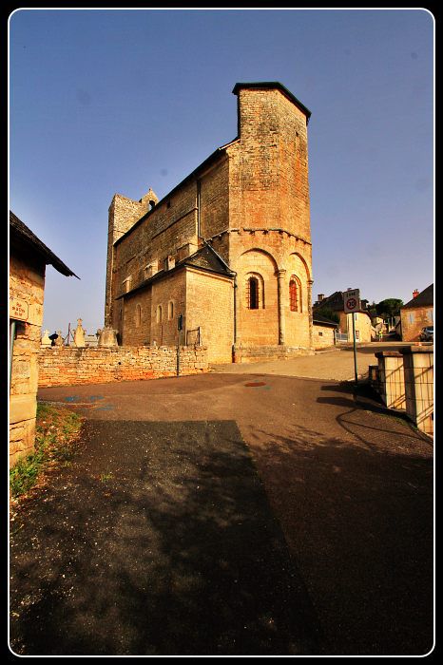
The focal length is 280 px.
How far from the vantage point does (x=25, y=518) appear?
3.10 m

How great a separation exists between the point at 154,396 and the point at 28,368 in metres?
4.31

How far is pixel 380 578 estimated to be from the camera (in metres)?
2.37

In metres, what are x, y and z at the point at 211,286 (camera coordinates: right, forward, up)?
(-0.63, 18.02, 2.92)

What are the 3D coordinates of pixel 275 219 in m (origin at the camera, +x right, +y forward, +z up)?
(3.69, 19.58, 7.74)

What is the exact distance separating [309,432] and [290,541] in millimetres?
3105

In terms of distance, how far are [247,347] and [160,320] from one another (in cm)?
619

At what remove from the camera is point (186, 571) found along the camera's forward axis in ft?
8.09

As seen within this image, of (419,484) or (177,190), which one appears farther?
(177,190)

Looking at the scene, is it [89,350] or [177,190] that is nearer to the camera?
[89,350]

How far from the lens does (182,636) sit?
1.91m

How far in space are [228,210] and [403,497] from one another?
19852mm

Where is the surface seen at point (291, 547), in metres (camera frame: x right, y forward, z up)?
(0.67, 2.73, -2.07)

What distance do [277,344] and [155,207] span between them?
2065 centimetres

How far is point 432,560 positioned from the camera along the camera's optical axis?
2.57 metres

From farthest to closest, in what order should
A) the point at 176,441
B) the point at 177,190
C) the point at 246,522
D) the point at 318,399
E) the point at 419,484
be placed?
the point at 177,190 > the point at 318,399 > the point at 176,441 > the point at 419,484 > the point at 246,522

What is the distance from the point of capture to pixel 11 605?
2188 millimetres

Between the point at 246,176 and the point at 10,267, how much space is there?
19883mm

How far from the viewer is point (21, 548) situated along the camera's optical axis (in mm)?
2725

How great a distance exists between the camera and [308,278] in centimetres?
2108

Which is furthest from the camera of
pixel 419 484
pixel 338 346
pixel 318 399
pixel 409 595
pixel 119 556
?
pixel 338 346

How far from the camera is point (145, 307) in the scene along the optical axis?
859 inches

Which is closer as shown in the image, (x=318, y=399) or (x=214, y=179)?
(x=318, y=399)
